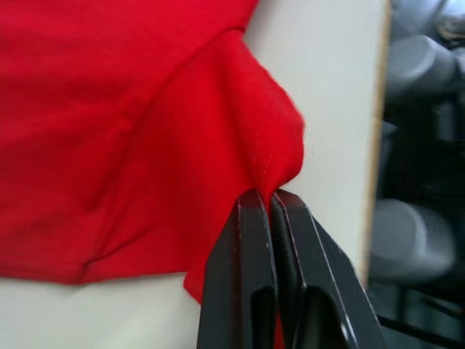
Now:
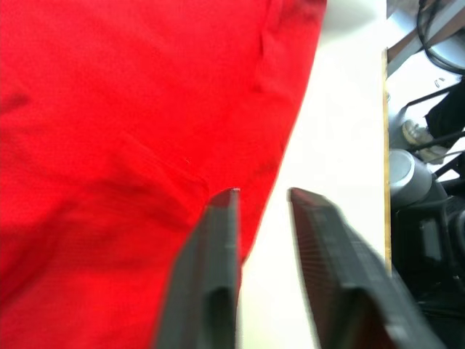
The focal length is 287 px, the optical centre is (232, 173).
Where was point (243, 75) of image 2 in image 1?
out of view
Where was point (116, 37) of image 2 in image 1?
out of view
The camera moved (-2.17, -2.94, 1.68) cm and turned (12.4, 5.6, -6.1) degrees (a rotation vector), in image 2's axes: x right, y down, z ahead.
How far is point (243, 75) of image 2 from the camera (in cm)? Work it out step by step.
Match in image 1: out of view, so can't triangulate
Depth by eye ≈ 19.1 cm
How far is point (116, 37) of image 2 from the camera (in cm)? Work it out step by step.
Match in image 1: out of view, so can't triangulate
Depth by eye ≈ 17.6 cm
